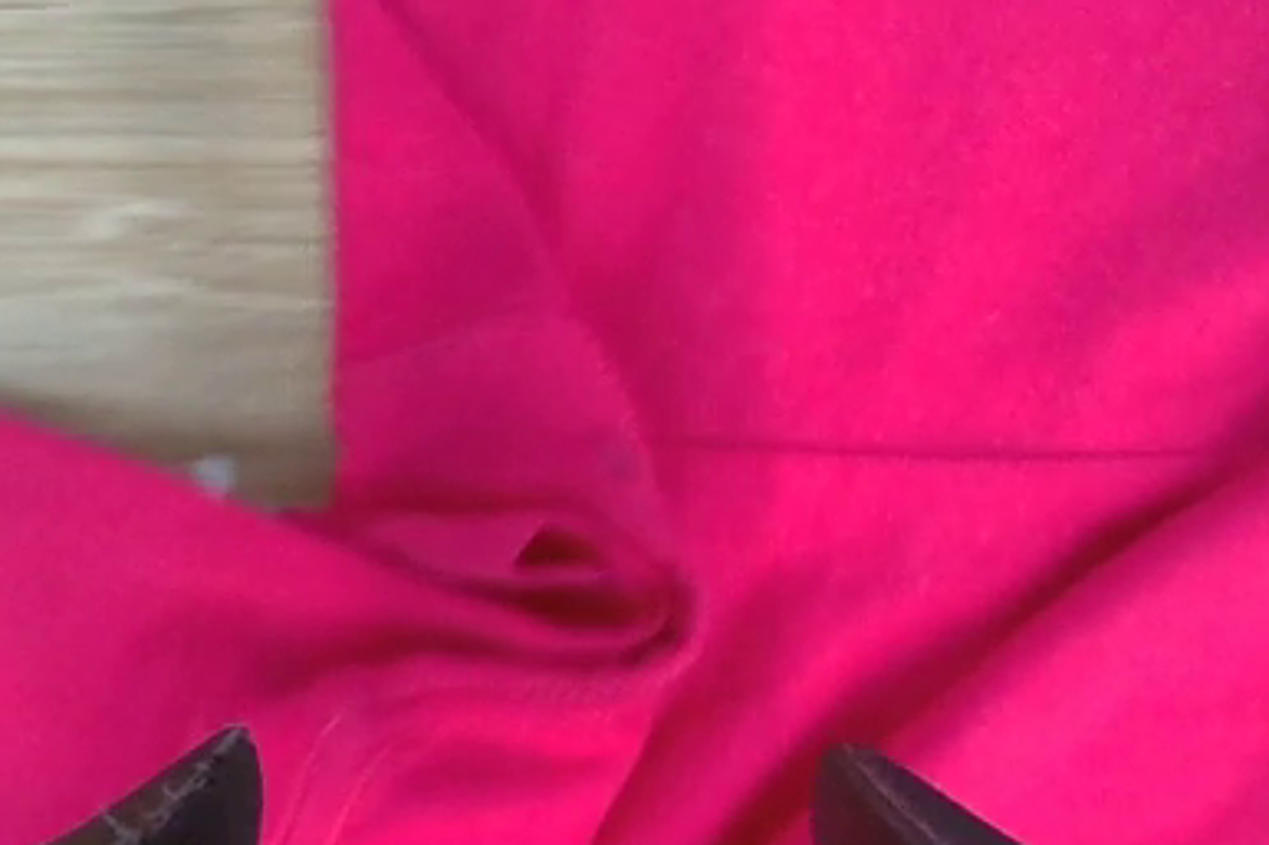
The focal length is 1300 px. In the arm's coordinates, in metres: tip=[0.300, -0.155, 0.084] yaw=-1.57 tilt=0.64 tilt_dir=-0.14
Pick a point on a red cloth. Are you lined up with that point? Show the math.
Red cloth: pixel (984, 294)
Spot straight below the gripper: (516, 650)
Error right in the picture ≈ 0.076 m
Error up in the picture ≈ 0.053 m
Picture right, in the arm's axes = (cos(yaw), sin(yaw)) = (cos(-1.57), sin(-1.57)) = (0.001, -1.000)
Picture up, in the arm's axes = (-sin(yaw), cos(yaw)) = (1.000, 0.001)
Move = error right * picture right + error up * picture up = 0.076 * (0.001, -1.000) + 0.053 * (1.000, 0.001) = (0.053, -0.076) m
Goal = tip + move = (0.300, -0.155) + (0.053, -0.076) = (0.353, -0.231) m
Distance to move = sqrt(0.053^2 + (-0.076)^2) = 0.093 m
Lined up (within 0.02 m)? 0.093 >= 0.02, so no
